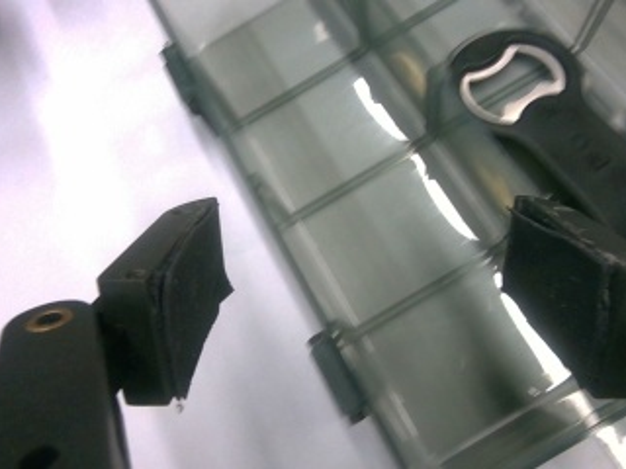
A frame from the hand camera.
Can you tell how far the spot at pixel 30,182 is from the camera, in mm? That's 201 mm.
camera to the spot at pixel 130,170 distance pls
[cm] Looks like 18.9 cm.
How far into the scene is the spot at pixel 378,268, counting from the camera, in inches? Somewhere near 6.0 in.
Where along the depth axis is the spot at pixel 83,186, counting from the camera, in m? 0.193 m from the camera.
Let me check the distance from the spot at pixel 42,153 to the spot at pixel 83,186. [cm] About 3.2 cm apart.
